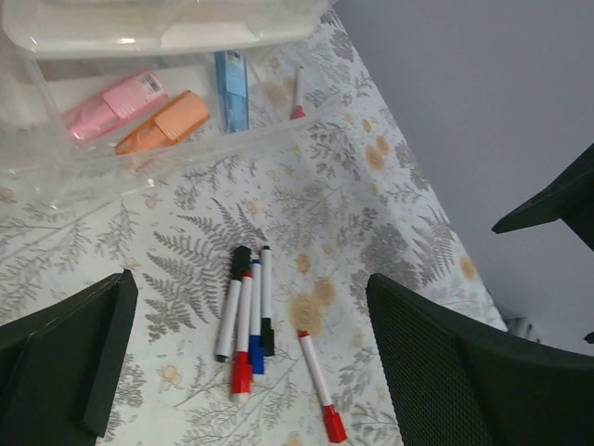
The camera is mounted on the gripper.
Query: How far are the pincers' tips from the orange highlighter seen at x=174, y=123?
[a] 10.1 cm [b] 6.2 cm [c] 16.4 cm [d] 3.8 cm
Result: [c]
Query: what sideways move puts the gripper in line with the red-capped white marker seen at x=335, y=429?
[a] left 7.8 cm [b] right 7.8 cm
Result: [b]
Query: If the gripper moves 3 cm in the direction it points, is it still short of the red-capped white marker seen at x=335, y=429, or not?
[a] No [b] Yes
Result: [a]
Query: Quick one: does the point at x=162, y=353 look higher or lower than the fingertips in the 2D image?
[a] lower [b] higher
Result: [a]
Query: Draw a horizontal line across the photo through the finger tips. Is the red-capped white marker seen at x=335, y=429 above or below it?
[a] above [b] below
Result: [b]
